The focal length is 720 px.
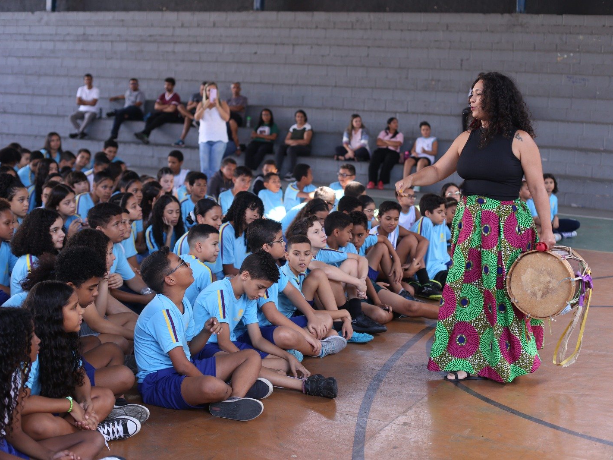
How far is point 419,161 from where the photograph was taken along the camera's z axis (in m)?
11.1

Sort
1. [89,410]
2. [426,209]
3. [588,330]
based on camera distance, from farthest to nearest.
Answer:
[426,209], [588,330], [89,410]

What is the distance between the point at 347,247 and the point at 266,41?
32.5 feet

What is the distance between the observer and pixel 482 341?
156 inches

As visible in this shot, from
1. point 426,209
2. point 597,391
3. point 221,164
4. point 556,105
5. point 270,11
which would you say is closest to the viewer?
point 597,391

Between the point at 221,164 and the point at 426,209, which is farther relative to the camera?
the point at 221,164

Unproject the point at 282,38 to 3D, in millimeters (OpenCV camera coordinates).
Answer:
(-478, -3797, 14308)

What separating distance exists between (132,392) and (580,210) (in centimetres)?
847

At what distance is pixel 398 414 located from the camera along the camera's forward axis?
138 inches

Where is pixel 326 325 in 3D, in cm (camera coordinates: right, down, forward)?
(13, 59, 448)

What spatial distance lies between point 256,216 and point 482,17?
30.3ft

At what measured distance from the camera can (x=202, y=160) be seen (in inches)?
431

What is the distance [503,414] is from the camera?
353 cm

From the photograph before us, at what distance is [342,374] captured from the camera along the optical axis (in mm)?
4079

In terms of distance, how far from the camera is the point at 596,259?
284 inches

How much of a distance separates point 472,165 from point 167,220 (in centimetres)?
270

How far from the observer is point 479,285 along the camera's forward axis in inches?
155

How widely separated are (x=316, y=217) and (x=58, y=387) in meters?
2.40

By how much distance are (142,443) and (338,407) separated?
98 centimetres

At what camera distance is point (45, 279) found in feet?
12.0

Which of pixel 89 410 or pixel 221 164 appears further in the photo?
pixel 221 164

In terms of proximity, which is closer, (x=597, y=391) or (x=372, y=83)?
(x=597, y=391)

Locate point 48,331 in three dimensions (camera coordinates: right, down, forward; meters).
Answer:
(-1.04, 0.41, 2.93)
